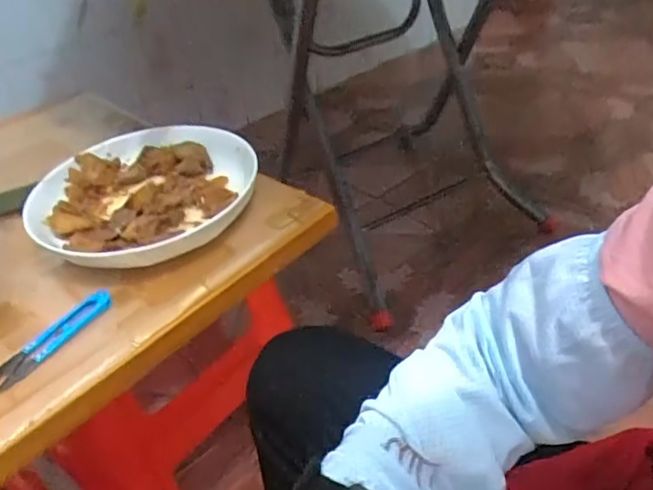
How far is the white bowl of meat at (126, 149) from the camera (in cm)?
52.3
